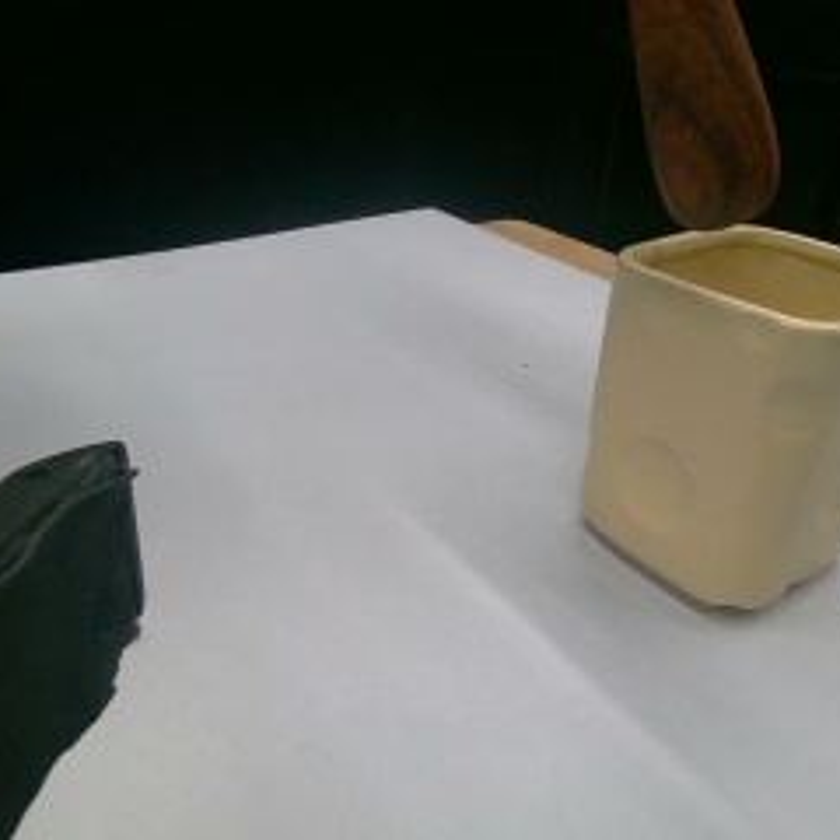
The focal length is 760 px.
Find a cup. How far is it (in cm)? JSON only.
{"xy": [768, 323], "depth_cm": 20.7}
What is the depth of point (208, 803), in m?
0.197
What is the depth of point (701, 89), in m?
0.190
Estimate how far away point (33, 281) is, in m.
0.513
